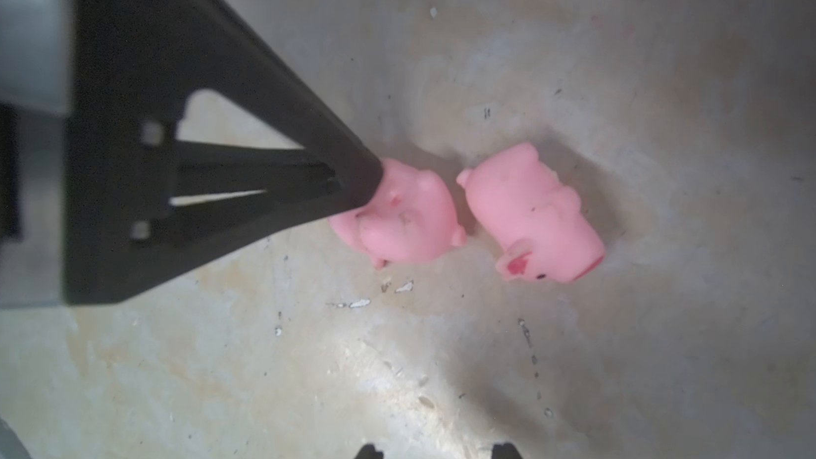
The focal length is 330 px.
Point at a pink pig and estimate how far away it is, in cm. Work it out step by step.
Position in the image: (523, 205)
Endpoints: (498, 153), (562, 282)
Size in the image = √((562 - 498)² + (282 - 153)²) = 144 px
Actual size ≈ 4.4 cm
Distance = focal length × actual size / size in the image = 330 × 4.4 / 144 = 10.1 cm
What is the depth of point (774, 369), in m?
0.104
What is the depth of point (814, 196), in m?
0.102
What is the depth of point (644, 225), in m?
0.114
